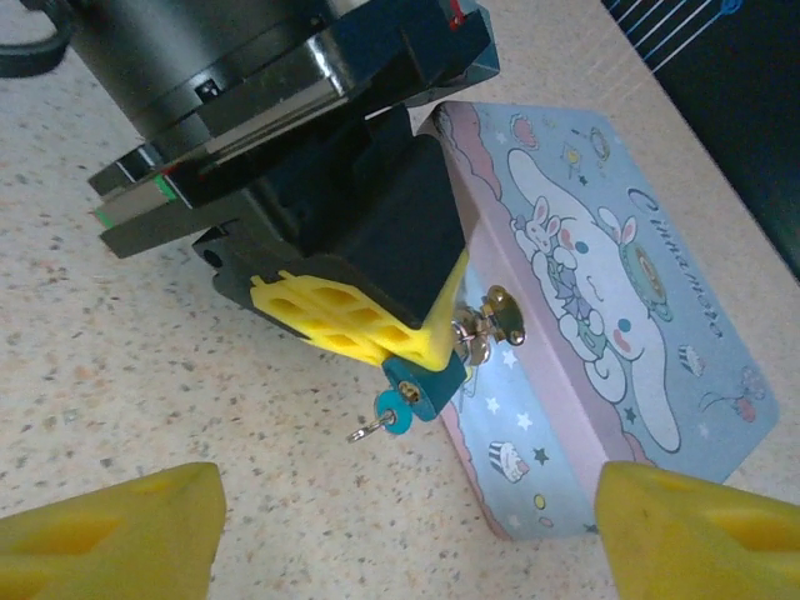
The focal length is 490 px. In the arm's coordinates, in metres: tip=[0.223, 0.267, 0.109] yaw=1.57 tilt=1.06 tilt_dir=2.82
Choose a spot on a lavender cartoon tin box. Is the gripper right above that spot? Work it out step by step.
Lavender cartoon tin box: at (600, 314)
Spot straight below the gripper: (268, 527)
Offset right in the image ≈ 0.098 m
Offset up in the image ≈ 0.072 m
Image right, in the arm's axes = (cos(yaw), sin(yaw)) = (cos(1.57), sin(1.57)) = (0.001, 1.000)
Image up, in the arm's axes = (-sin(yaw), cos(yaw)) = (-1.000, 0.001)
Move = offset right × image right + offset up × image up = 0.098 × (0.001, 1.000) + 0.072 × (-1.000, 0.001) = (-0.072, 0.098) m
New position = tip + move = (0.223, 0.267) + (-0.072, 0.098) = (0.151, 0.365) m
Distance to move = √((-0.072)² + 0.098²) = 0.122 m
Lined up (within 0.02 m)? 0.122 ≥ 0.02, so no
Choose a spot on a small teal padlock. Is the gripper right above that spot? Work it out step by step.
Small teal padlock: at (424, 379)
Spot straight below the gripper: (268, 527)
Offset right in the image ≈ 0.029 m
Offset up in the image ≈ 0.040 m
Image right, in the arm's axes = (cos(yaw), sin(yaw)) = (cos(1.57), sin(1.57)) = (0.001, 1.000)
Image up, in the arm's axes = (-sin(yaw), cos(yaw)) = (-1.000, 0.001)
Move = offset right × image right + offset up × image up = 0.029 × (0.001, 1.000) + 0.040 × (-1.000, 0.001) = (-0.040, 0.029) m
New position = tip + move = (0.223, 0.267) + (-0.040, 0.029) = (0.183, 0.296) m
Distance to move = √((-0.040)² + 0.029²) = 0.049 m
Lined up (within 0.02 m)? 0.049 ≥ 0.02, so no
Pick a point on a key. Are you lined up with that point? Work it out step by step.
Key: at (398, 421)
Spot straight below the gripper: (268, 527)
Offset right in the image ≈ 0.023 m
Offset up in the image ≈ 0.027 m
Image right, in the arm's axes = (cos(yaw), sin(yaw)) = (cos(1.57), sin(1.57)) = (0.001, 1.000)
Image up, in the arm's axes = (-sin(yaw), cos(yaw)) = (-1.000, 0.001)
Move = offset right × image right + offset up × image up = 0.023 × (0.001, 1.000) + 0.027 × (-1.000, 0.001) = (-0.027, 0.023) m
New position = tip + move = (0.223, 0.267) + (-0.027, 0.023) = (0.196, 0.290) m
Distance to move = √((-0.027)² + 0.023²) = 0.035 m
Lined up (within 0.02 m)? 0.035 ≥ 0.02, so no
